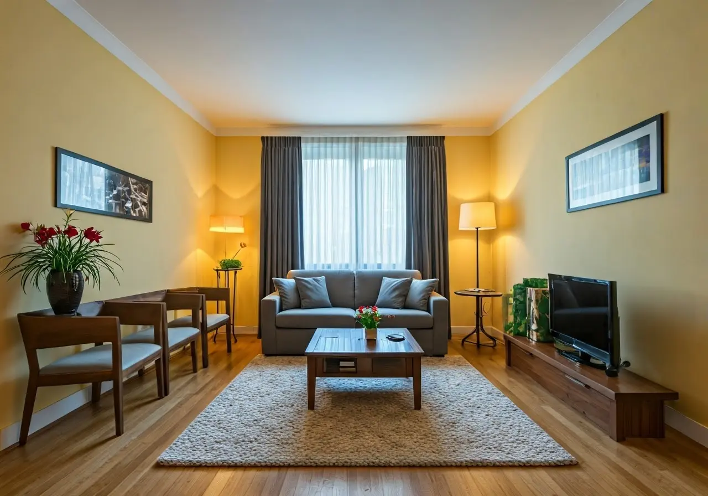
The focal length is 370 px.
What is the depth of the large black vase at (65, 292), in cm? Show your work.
Opposite edges: (62, 271), (62, 314)
Actual span ≈ 27.1 cm
Span in pixels = 314 − 271 = 43 px
Depth = focal length × actual span / span in pixels = 370 × 27.1 / 43 = 233.2 cm
